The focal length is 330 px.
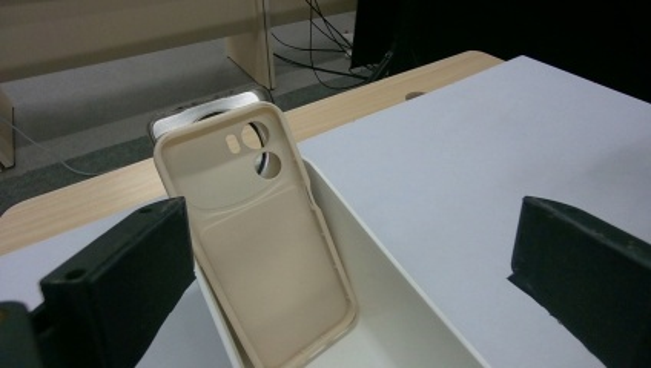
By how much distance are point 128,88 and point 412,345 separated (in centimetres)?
210.7

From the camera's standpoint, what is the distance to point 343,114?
0.494m

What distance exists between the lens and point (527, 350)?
9.38 inches

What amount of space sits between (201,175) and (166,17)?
147.5 cm

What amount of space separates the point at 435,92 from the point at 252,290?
41.5cm

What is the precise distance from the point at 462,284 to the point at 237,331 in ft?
0.599

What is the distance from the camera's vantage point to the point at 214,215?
202mm

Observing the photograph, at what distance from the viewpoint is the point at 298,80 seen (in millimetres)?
1880

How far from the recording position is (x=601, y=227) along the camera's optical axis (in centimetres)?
7.0

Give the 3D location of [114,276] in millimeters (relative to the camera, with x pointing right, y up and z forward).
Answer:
(-39, -17, 61)

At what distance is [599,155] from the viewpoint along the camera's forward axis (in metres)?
0.401

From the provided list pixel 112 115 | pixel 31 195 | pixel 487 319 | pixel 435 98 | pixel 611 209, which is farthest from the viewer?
pixel 112 115

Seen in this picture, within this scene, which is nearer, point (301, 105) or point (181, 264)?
point (181, 264)

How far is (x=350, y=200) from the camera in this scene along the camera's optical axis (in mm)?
341

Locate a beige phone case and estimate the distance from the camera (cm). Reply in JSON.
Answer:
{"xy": [264, 253], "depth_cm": 21.6}

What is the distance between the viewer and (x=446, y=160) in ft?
1.278

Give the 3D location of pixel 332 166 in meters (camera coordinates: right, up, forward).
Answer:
(0.008, 0.021, 0.378)

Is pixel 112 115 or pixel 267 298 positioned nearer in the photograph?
pixel 267 298

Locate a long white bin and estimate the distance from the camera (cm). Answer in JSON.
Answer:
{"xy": [398, 315], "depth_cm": 19.2}
